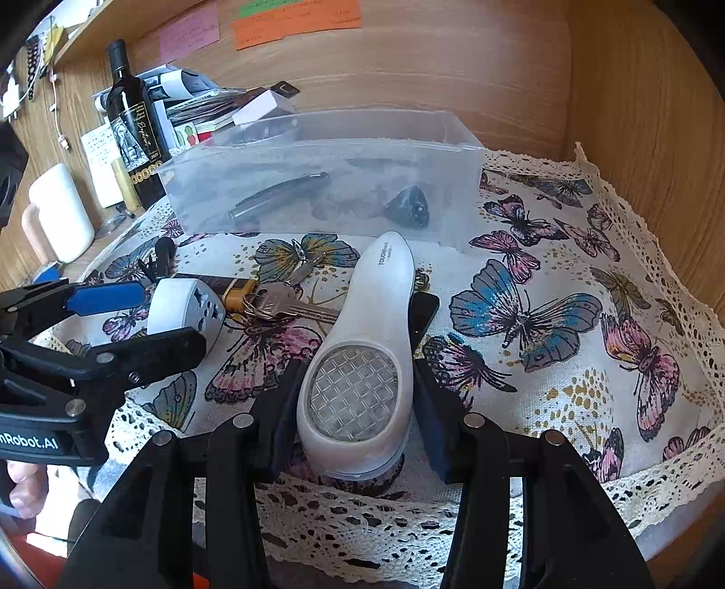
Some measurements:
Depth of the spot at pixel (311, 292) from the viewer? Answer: 166 millimetres
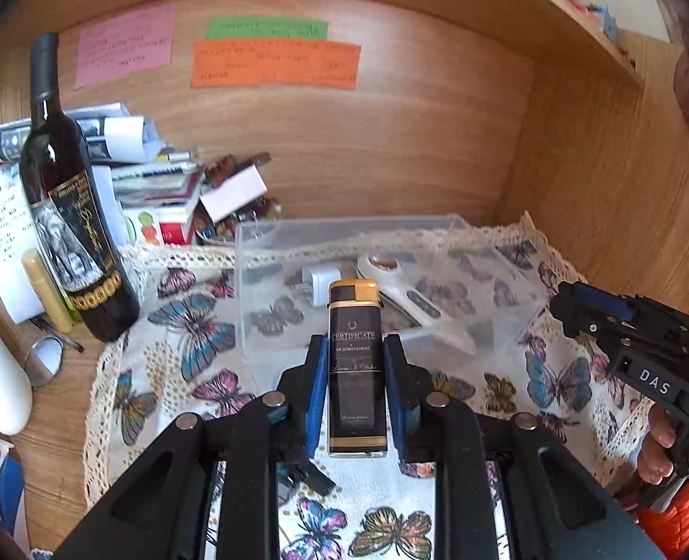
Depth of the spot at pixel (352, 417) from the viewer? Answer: 104 millimetres
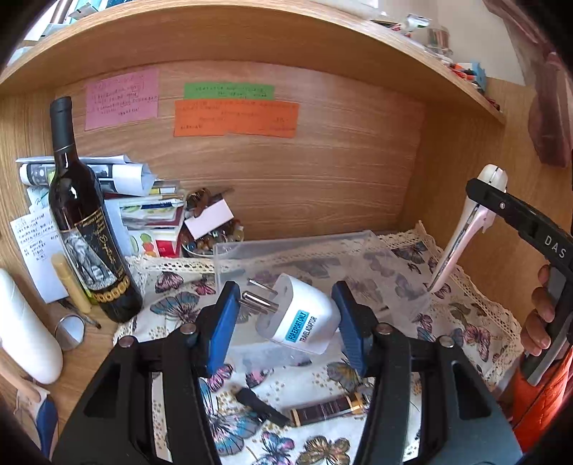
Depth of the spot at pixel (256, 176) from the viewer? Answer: 386 millimetres
